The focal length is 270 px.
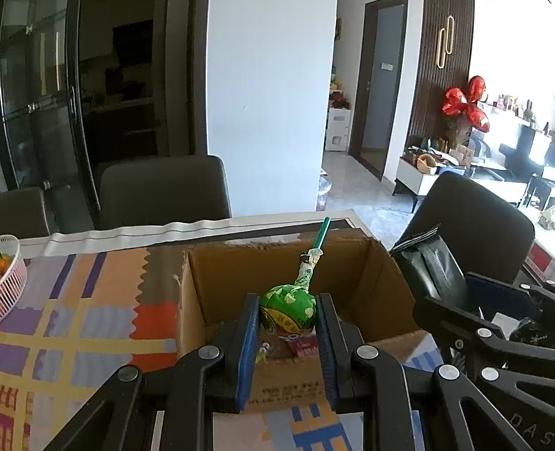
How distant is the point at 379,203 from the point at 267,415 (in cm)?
235.1

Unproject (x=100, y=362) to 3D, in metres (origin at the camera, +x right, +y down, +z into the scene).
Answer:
(-0.263, 0.197, 0.298)

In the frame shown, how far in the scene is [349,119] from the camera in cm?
330.3

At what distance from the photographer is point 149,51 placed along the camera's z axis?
2.51m

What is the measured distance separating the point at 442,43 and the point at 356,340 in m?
2.68

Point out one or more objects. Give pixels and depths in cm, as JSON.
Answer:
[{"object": "cardboard box", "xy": [246, 271], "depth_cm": 32.2}, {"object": "counter", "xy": [69, 330], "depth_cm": 33.2}]

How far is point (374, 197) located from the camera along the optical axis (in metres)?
2.46

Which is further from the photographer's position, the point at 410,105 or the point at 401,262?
the point at 410,105

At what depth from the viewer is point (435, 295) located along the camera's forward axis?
0.13 m

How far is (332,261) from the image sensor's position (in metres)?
0.34

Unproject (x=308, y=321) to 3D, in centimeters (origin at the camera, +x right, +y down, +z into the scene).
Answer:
(1.3, 4.0, 11.0)

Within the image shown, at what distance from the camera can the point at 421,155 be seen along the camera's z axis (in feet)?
6.69

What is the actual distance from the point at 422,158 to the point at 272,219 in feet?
6.38

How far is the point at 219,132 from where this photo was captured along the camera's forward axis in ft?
4.08

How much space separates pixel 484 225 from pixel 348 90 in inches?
127.93

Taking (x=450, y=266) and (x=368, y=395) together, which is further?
(x=450, y=266)

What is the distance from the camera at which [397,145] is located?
7.864 ft

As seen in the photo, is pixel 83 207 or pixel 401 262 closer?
pixel 401 262
